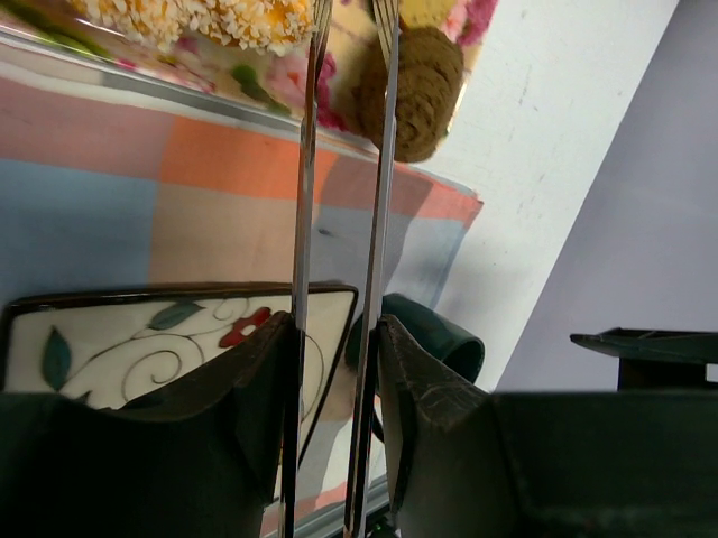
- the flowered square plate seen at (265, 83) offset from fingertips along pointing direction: 135 mm
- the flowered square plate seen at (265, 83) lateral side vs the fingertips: left
